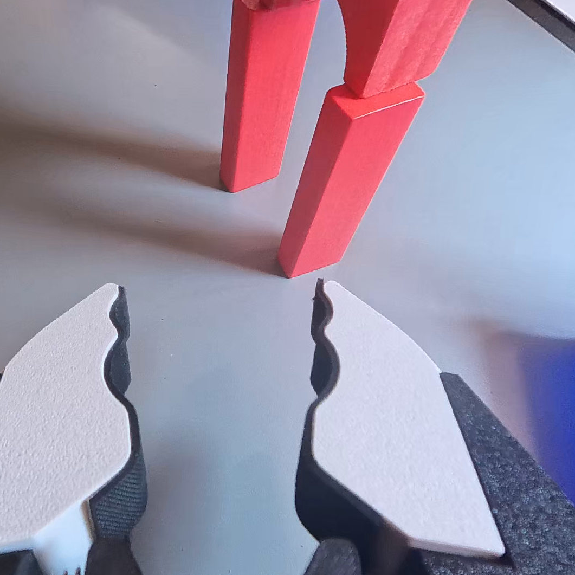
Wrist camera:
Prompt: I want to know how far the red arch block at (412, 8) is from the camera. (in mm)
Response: ~122 millimeters

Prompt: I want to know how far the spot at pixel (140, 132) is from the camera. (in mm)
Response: ~244 millimeters

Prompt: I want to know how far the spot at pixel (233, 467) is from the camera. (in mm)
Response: ~162 millimeters

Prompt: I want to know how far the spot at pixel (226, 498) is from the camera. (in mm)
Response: ~156 millimeters

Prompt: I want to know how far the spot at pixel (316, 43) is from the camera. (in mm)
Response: ~315 millimeters

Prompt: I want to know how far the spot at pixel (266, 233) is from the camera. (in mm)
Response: ~224 millimeters

